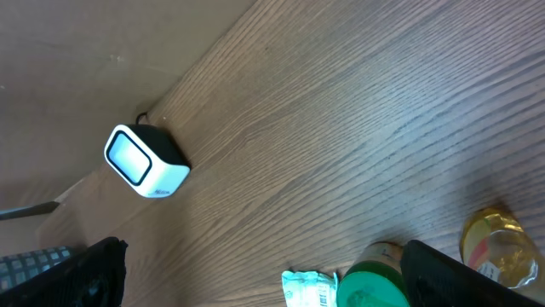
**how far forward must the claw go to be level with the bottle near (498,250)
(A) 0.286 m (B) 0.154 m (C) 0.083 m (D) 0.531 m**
C

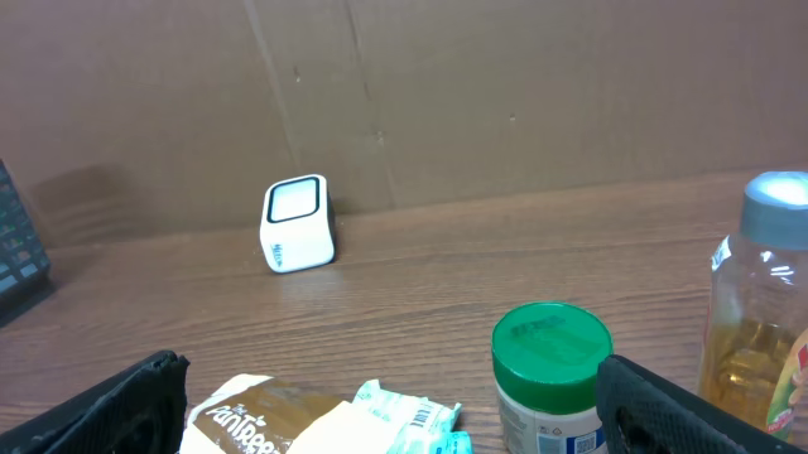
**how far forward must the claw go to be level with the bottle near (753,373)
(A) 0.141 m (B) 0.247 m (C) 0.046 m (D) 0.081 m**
D

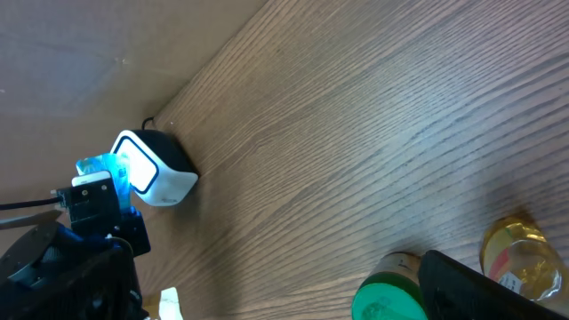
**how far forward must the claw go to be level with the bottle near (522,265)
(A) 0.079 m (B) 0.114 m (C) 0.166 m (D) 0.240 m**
A

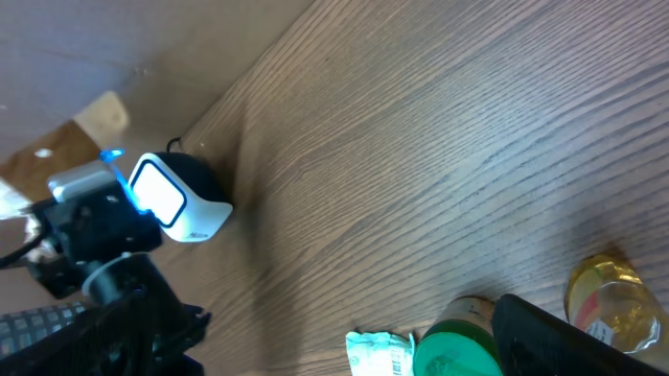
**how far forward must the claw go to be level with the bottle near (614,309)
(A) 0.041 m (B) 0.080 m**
B

